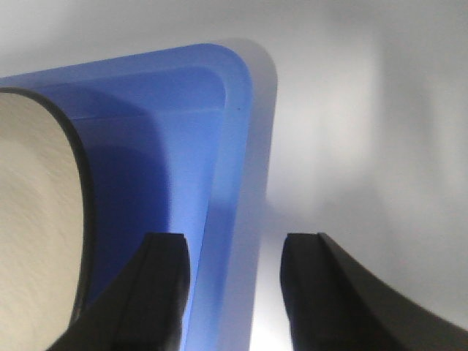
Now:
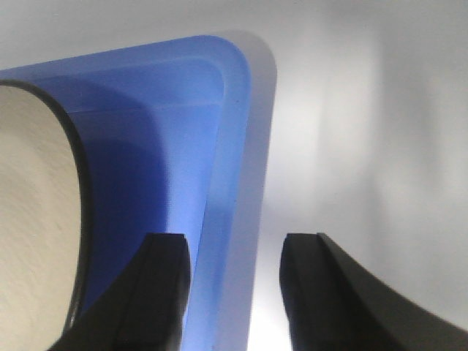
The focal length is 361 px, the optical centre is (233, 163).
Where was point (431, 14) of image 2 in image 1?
[429, 20]
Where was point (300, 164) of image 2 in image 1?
[301, 169]
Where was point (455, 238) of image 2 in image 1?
[457, 241]
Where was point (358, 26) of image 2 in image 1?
[357, 32]
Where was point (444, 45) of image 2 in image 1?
[443, 50]
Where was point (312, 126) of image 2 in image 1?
[313, 131]
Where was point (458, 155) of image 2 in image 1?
[458, 159]
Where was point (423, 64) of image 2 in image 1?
[421, 69]
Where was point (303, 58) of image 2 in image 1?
[303, 64]
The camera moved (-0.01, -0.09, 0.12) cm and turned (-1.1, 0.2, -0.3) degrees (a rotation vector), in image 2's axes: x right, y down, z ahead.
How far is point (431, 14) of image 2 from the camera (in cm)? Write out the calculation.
Same point in image 1: (429, 20)
Lens distortion: small
Without the rotation = (429, 20) rotated by (1.1, -0.2, 0.3) degrees = (430, 13)
Disparity in x = 430 - 431 = -1 px, too small to triangulate
Depth by eye: about 19.1 cm
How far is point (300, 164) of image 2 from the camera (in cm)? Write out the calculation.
Same point in image 1: (301, 169)
Lens distortion: small
Without the rotation = (301, 169) rotated by (1.1, -0.2, 0.3) degrees = (300, 162)
Disparity in y = 162 - 164 = -2 px, too small to triangulate
Depth by eye: about 19.2 cm
